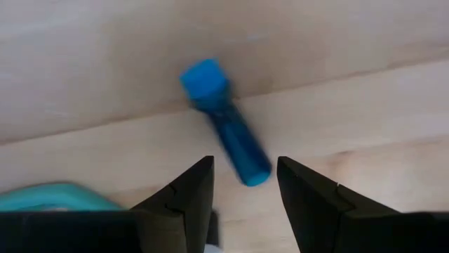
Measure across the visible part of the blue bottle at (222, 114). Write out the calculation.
Actual span ≈ 6.5 cm
Endpoints: (194, 64), (261, 183)
Span in pixels = √((261 − 194)² + (183 − 64)²) = 137 px
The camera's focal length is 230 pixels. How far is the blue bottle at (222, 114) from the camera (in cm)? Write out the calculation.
Distance = focal length × actual span ÷ span in pixels = 230 × 6.5 ÷ 137 = 10.9 cm
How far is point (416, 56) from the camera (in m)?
0.11
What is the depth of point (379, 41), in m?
0.10
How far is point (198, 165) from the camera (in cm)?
9.4
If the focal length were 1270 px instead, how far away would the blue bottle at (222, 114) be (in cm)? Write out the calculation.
Distance = focal length × actual span ÷ span in pixels = 1270 × 6.5 ÷ 137 = 60.3 cm
